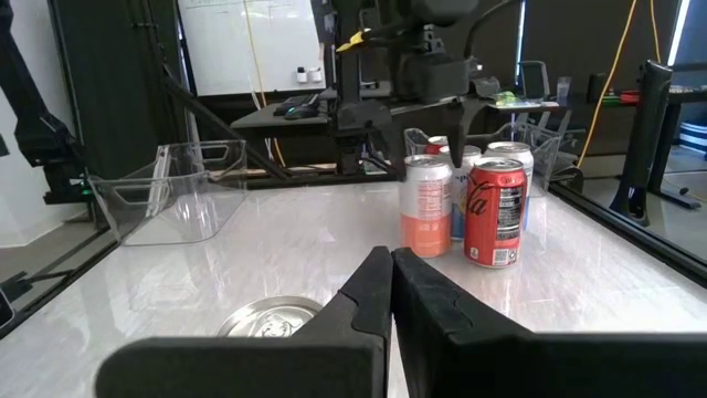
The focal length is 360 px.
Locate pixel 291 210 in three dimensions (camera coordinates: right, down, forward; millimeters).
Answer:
(-119, 14, 631)

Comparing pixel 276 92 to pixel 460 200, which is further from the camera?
pixel 276 92

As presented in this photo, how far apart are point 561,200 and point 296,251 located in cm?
45.3

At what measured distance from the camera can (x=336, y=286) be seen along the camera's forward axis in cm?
40.7

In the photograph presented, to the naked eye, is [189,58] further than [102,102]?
Yes

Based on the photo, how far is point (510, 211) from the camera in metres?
0.396

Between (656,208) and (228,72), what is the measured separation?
3.668 m

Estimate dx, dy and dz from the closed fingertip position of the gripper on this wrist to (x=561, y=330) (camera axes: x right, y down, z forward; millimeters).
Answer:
(172, 97, 213)

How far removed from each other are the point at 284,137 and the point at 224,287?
998 millimetres

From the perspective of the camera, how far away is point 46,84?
8.196ft

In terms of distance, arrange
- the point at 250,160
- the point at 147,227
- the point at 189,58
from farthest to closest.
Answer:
the point at 189,58
the point at 250,160
the point at 147,227

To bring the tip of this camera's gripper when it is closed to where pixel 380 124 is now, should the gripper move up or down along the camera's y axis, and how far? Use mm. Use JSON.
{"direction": "up", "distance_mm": 102}

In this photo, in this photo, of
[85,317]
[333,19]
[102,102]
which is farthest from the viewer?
[102,102]

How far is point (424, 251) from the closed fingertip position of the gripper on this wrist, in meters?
0.346

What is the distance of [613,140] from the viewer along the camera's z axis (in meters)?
3.161

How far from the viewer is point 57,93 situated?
2584mm

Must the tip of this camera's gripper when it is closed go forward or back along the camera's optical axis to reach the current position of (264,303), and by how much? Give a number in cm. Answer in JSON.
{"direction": "forward", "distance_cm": 27.3}

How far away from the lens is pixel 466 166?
1.482 feet

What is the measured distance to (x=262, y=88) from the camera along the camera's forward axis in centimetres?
321.2

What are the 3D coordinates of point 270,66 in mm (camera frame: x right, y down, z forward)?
(-781, -1187, 3151)

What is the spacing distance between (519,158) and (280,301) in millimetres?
337

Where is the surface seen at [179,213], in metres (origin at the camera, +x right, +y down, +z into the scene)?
(-0.261, 0.017, 0.521)

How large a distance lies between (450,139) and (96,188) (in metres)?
0.484

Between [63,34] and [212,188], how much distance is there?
109.69 inches

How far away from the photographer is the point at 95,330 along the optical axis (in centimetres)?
35.7

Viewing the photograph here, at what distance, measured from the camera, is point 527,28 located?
9.040ft

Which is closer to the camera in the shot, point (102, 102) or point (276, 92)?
point (102, 102)
